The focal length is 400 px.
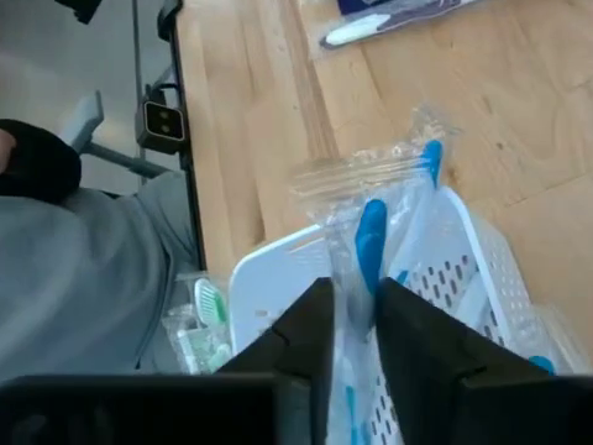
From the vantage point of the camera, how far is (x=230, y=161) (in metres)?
0.399

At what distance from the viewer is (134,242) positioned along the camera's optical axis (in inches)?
33.68

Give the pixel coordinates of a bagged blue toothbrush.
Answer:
(372, 242)

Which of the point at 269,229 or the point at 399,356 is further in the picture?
the point at 269,229

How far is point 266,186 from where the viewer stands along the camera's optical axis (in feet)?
1.172

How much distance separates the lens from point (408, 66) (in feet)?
0.880

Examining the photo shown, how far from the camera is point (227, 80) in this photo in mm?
420

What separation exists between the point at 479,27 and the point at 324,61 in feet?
0.414

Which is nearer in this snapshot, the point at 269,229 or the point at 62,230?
the point at 269,229

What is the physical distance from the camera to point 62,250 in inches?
28.58

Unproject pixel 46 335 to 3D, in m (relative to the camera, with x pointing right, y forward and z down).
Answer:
(-0.416, 0.675, 0.188)

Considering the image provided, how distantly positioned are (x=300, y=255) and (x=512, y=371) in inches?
6.90

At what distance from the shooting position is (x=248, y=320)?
9.29 inches

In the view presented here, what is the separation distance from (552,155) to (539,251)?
50 mm

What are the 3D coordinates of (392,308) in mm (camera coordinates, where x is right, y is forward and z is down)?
(21, 87, 19)

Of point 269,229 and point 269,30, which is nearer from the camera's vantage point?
point 269,229

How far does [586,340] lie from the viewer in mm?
181

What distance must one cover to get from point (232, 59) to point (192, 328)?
0.291m
